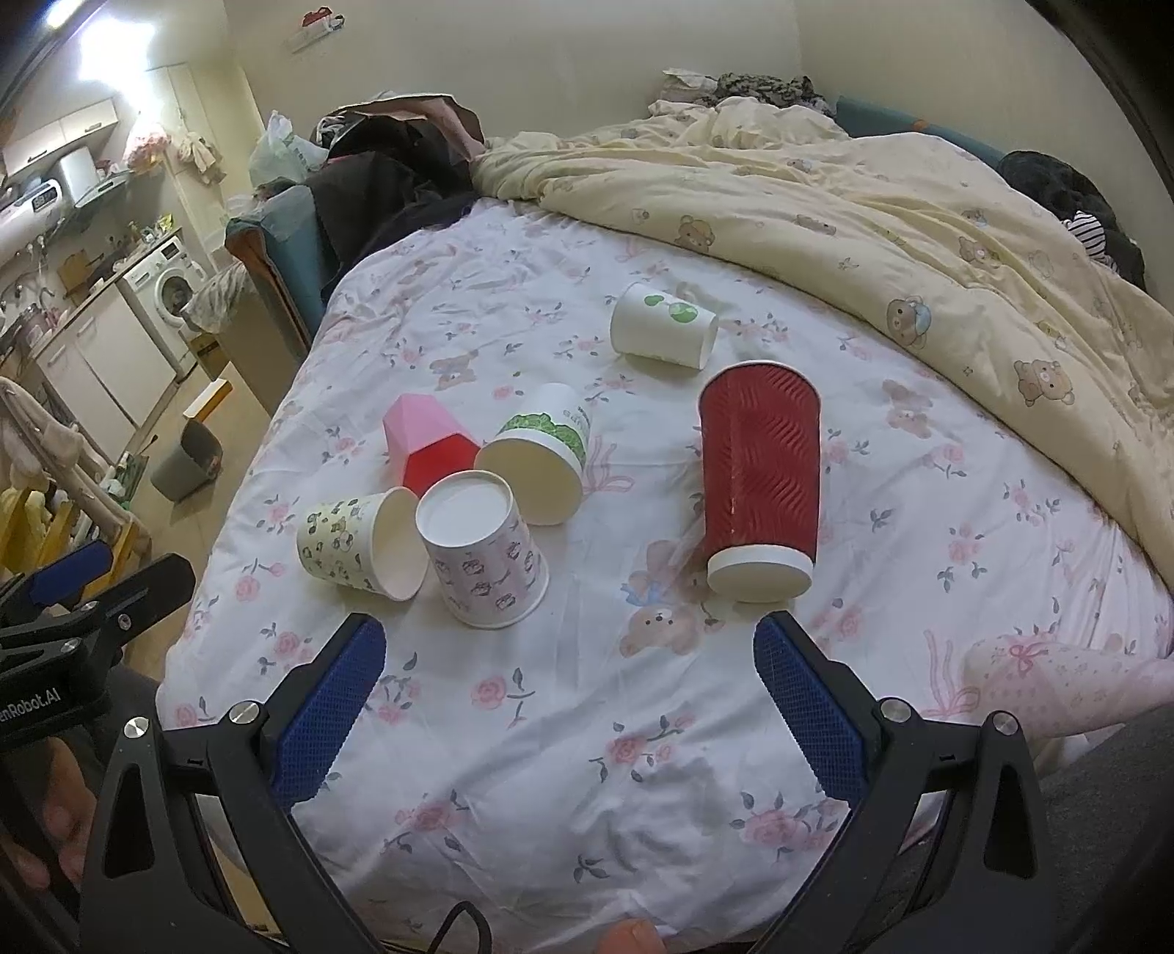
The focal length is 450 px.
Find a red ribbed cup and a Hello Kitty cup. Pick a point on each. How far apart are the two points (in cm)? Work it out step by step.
Red ribbed cup: pixel (760, 409), depth ~ 24.4 cm
Hello Kitty cup: pixel (486, 561), depth ~ 22.3 cm
Offset across the image ~ 17.4 cm
Depth offset = 24.4 - 22.3 = 2.1 cm
Distance = sqrt(offset across the image**2 + depth offset**2) = sqrt(17.4**2 + 2.1**2) = 17.5 cm
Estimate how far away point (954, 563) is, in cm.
20.6
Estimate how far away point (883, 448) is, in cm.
27.7
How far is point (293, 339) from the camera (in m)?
0.578
